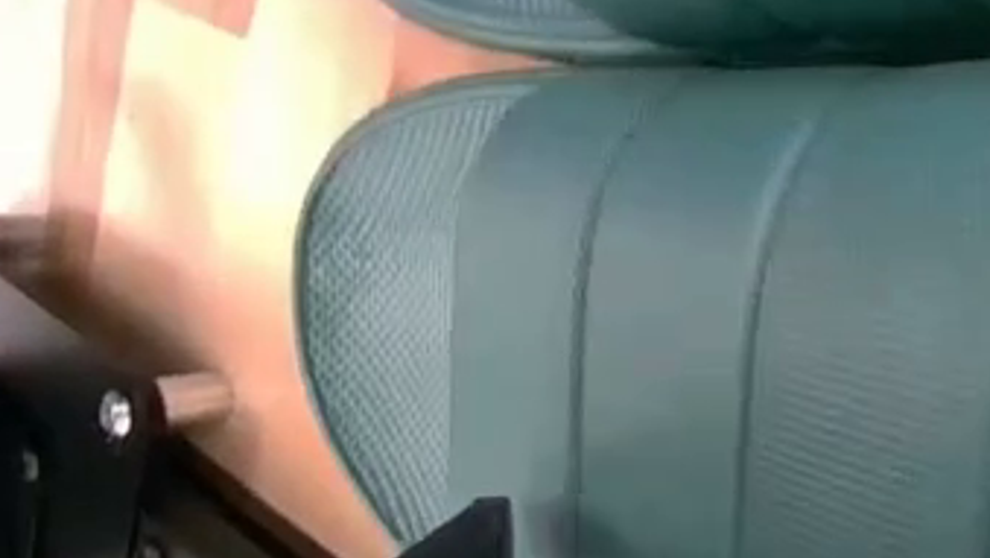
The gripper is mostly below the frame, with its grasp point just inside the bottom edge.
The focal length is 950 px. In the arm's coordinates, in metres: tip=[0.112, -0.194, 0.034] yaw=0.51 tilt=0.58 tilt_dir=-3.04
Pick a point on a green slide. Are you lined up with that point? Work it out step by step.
Green slide: pixel (862, 334)
Spot straight below the gripper: (680, 539)
Offset right in the image ≈ 0.024 m
Offset up in the image ≈ 0.026 m
Image right, in the arm's axes = (cos(yaw), sin(yaw)) = (cos(0.51), sin(0.51)) = (0.873, 0.488)
Image up, in the arm's axes = (-sin(yaw), cos(yaw)) = (-0.488, 0.873)
Move = offset right * image right + offset up * image up = 0.024 * (0.873, 0.488) + 0.026 * (-0.488, 0.873) = (0.008, 0.034) m
Target = tip + move = (0.112, -0.194) + (0.008, 0.034) = (0.120, -0.160) m
Distance to move = sqrt(0.008^2 + 0.034^2) = 0.035 m
Lined up (within 0.02 m)? 0.035 >= 0.02, so no
